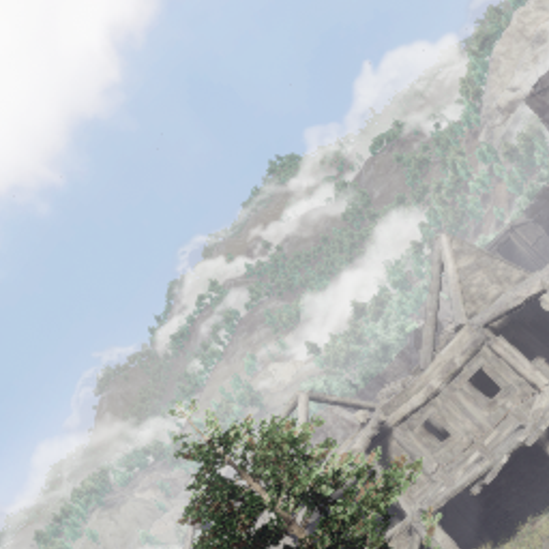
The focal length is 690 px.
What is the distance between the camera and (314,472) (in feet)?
38.4

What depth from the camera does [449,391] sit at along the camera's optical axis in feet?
68.1

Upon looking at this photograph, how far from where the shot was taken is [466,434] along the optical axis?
67.5 feet

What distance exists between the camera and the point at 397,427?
21979 mm

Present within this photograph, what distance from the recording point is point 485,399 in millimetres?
20127

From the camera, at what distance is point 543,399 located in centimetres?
1802

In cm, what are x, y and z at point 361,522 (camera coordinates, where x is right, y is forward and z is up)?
(160, 1183, -454)

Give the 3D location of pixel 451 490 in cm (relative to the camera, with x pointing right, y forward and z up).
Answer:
(513, 1853, -620)

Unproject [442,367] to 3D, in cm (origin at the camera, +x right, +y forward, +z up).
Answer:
(529, 2074, -295)

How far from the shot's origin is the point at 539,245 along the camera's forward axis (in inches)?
2731

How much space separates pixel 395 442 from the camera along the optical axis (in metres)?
22.1

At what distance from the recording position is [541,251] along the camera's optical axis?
227ft
